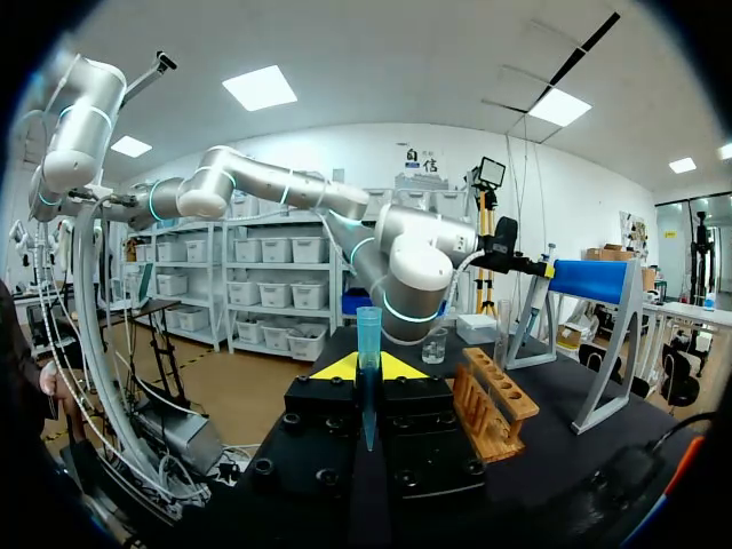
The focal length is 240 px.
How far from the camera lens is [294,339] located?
6.383 ft

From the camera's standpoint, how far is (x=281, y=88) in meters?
1.702

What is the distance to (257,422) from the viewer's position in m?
1.161

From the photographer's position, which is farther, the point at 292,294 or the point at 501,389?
the point at 292,294

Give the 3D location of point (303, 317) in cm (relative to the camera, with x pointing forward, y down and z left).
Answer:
(247.0, 53.6, 71.5)

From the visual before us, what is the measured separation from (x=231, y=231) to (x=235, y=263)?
55.0 centimetres

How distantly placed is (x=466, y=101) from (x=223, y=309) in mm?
3485

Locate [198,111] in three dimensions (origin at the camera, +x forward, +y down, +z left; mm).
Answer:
(1754, -1746, 1934)

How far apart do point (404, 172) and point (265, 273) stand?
6.305ft

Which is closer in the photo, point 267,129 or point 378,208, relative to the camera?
point 378,208

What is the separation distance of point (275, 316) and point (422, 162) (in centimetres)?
237.2

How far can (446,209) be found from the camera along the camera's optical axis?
1.979m

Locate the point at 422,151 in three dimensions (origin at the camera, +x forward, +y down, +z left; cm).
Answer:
(248.7, -131.5, -58.9)

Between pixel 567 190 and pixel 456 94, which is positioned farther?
pixel 567 190

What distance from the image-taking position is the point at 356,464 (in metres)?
0.237

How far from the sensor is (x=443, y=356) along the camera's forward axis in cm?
57.4

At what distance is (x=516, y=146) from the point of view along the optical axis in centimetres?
240.8

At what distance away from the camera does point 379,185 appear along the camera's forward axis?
252.9 centimetres

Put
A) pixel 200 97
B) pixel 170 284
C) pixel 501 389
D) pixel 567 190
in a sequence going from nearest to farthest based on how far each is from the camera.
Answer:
pixel 501 389 → pixel 200 97 → pixel 170 284 → pixel 567 190

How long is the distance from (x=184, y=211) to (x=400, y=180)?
2.337 metres

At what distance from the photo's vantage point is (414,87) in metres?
1.799

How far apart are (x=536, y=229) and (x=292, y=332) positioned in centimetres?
298.6

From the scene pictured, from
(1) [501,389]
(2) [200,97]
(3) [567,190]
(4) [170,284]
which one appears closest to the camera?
(1) [501,389]
